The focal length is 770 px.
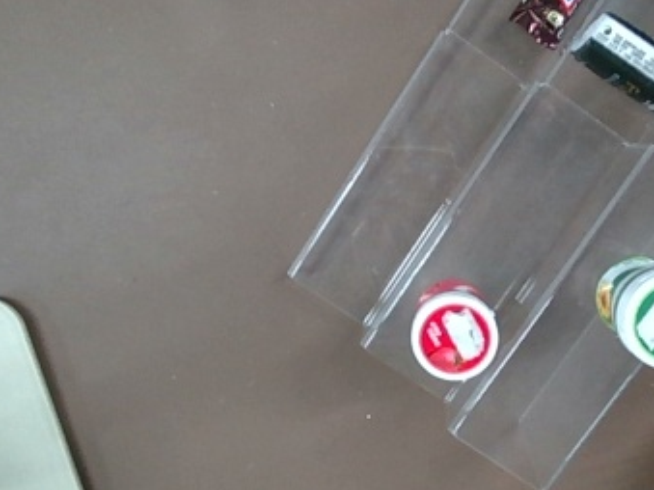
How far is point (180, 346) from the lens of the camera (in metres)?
0.65

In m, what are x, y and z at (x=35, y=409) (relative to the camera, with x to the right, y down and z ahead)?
(-0.241, 0.139, 0.669)

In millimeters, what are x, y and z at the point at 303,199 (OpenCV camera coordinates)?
(-18, -36, 622)

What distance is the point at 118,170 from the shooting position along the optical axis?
640 millimetres

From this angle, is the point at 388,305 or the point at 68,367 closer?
the point at 388,305

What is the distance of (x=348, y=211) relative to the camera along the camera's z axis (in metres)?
0.62

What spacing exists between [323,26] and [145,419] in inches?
13.91

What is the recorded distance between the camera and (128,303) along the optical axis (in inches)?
25.67

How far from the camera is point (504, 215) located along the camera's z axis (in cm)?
60.3

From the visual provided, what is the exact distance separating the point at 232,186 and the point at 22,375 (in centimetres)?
23.8

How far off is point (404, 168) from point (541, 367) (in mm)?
190

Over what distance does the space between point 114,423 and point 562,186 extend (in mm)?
420

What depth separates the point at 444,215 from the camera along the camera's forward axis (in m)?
0.60

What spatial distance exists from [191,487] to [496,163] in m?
0.37

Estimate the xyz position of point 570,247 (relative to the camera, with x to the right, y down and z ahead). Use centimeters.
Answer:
(19.1, 0.2, 58.6)

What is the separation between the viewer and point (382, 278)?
627 mm

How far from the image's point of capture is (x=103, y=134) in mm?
638

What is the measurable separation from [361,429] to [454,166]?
229mm

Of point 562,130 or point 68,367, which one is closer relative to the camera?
point 562,130

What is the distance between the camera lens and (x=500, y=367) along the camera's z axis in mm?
565

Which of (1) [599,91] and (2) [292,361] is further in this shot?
(2) [292,361]
